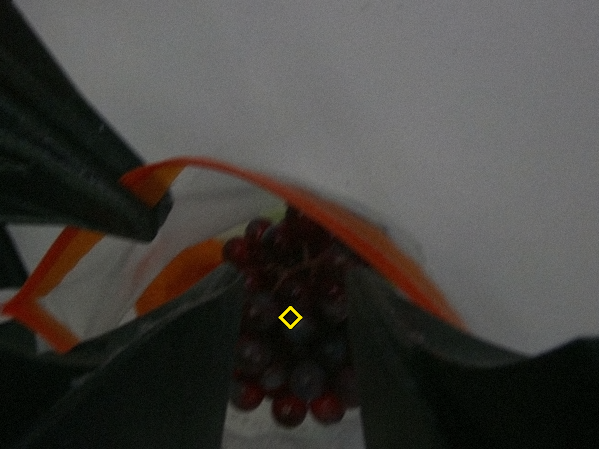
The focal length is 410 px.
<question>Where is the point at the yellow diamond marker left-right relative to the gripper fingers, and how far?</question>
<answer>left by 3 millimeters</answer>
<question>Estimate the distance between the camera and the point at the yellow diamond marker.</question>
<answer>220 millimeters</answer>
